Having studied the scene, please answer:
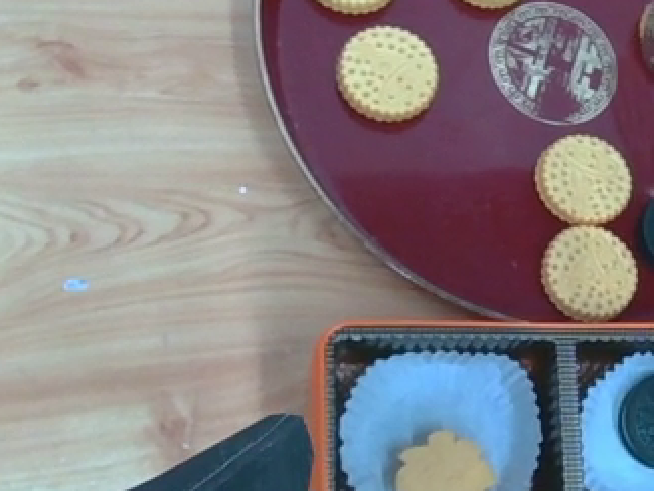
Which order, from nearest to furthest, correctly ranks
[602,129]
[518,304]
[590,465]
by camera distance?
[590,465] < [518,304] < [602,129]

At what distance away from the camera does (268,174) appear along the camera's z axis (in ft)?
1.410

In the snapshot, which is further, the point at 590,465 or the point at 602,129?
the point at 602,129

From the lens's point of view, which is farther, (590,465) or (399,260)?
(399,260)

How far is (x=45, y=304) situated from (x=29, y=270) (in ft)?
0.054

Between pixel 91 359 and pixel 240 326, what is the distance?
62 mm

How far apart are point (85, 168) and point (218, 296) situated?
0.081m

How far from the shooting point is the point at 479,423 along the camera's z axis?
384 millimetres

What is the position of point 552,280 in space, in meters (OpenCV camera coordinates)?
(0.107, 0.016, 0.407)

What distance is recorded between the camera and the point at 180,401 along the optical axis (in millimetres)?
396

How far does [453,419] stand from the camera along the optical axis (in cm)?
38.4

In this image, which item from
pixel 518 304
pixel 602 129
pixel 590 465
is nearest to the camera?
pixel 590 465

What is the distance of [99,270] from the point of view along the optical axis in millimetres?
411

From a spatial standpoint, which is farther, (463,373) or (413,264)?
(413,264)

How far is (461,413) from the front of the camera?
384mm

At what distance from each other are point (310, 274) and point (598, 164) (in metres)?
0.152

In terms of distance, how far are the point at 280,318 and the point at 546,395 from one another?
0.411 feet

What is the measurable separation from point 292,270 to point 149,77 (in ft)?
0.365

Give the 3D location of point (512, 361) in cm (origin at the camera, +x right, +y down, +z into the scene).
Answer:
(8.3, 5.2, 38.4)

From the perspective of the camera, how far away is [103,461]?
0.387m

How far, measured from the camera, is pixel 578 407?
0.356 meters

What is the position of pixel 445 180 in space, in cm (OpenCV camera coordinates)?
(5.9, -3.2, 43.0)

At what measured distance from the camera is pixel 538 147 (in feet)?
1.438
